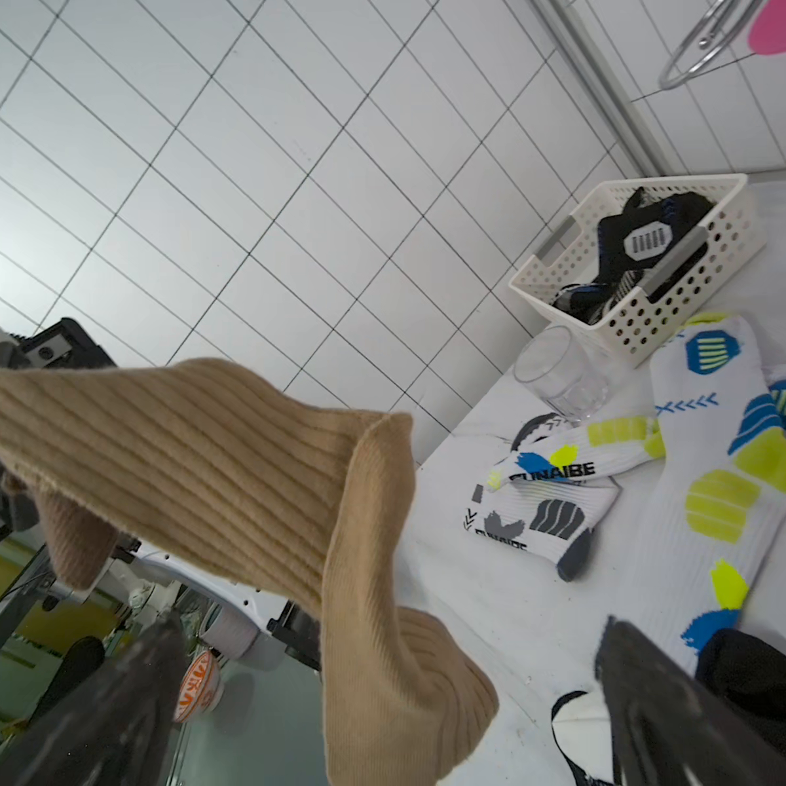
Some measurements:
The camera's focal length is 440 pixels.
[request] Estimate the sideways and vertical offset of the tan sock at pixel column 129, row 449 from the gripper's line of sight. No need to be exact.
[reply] 0.08 metres left, 0.02 metres up
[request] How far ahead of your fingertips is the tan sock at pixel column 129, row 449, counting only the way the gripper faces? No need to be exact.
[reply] 0.05 metres
